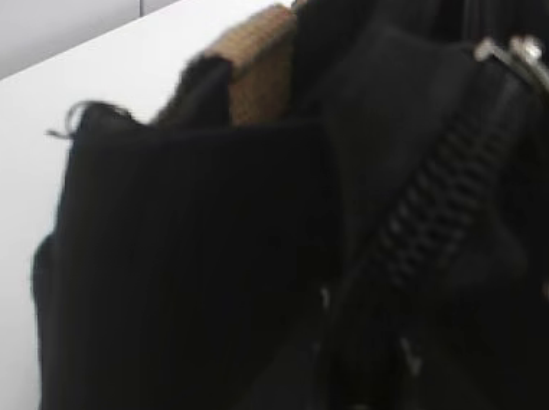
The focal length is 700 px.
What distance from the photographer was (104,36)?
546 millimetres

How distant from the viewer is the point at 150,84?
509mm

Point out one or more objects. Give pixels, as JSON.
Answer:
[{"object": "zip teeth", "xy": [437, 213]}]

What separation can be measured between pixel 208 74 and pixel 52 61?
0.392 meters

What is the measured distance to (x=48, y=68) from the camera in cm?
50.4

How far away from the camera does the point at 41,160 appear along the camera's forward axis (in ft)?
1.427

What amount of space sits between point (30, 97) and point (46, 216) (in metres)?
0.115

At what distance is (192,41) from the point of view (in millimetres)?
559

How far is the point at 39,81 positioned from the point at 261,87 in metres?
0.362

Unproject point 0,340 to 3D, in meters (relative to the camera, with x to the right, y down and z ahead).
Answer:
(-0.121, 0.060, 0.338)

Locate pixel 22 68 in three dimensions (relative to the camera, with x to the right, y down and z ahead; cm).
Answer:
(-18.2, -10.0, 53.2)

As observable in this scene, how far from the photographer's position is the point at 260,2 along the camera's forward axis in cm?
62.3

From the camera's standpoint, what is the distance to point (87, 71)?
51.0cm

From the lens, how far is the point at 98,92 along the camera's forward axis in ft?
1.623
